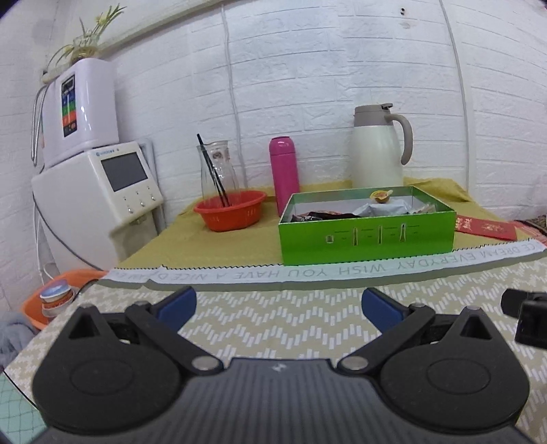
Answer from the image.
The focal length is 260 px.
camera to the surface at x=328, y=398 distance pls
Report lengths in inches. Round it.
Roughly 2 inches from the viewpoint.

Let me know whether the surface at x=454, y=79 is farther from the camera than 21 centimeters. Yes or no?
Yes

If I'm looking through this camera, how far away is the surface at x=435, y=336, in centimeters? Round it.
The camera is 8 centimeters from the surface at x=435, y=336.

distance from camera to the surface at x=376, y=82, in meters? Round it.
That's 0.56 meters.

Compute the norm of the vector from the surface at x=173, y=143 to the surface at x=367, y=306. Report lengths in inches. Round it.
Just about 29 inches.

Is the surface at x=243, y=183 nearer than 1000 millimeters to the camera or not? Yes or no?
Yes

